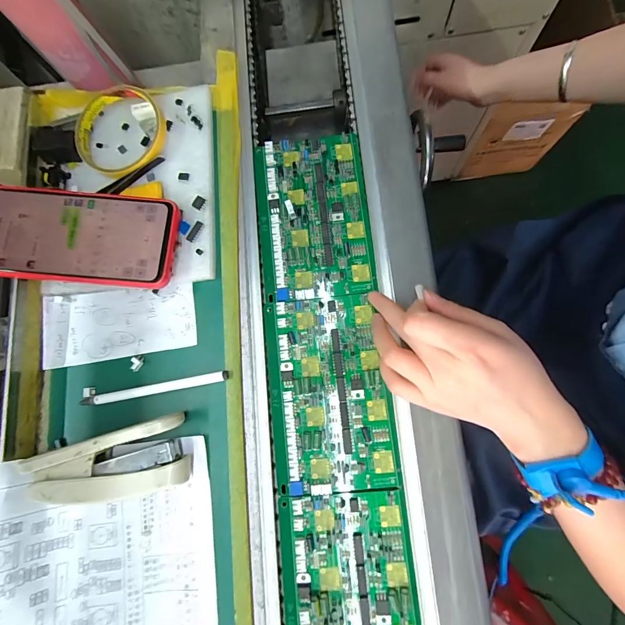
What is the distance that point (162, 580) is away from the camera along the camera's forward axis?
0.841 feet

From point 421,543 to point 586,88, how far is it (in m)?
0.491

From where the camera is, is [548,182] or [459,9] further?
[548,182]

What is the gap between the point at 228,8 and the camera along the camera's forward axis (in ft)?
1.147

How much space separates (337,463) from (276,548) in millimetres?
79

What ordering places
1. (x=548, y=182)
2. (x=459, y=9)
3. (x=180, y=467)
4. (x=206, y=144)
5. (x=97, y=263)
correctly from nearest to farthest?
(x=180, y=467) → (x=97, y=263) → (x=206, y=144) → (x=459, y=9) → (x=548, y=182)

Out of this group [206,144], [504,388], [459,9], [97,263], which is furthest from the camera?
[459,9]

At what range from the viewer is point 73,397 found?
0.953ft

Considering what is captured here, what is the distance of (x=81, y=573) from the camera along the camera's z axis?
0.858 ft

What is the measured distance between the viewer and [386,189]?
297mm

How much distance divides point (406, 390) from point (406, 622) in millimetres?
169

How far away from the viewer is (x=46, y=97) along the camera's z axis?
321mm

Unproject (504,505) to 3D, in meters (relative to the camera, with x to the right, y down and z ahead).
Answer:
(0.211, 0.211, 0.374)

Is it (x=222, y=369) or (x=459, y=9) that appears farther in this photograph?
(x=459, y=9)

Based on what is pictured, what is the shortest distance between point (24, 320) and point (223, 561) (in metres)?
0.254

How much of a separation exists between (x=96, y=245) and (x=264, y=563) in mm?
282

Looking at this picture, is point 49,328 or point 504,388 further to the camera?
point 49,328

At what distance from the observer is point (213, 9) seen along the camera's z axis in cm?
34.7

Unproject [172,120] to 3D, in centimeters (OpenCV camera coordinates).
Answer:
(-12.9, -17.8, 31.6)

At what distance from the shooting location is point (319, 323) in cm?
29.2

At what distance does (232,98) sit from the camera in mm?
329

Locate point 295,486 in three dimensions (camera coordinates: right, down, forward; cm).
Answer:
(-1.3, 13.6, 26.7)

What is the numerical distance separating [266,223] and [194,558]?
275 millimetres
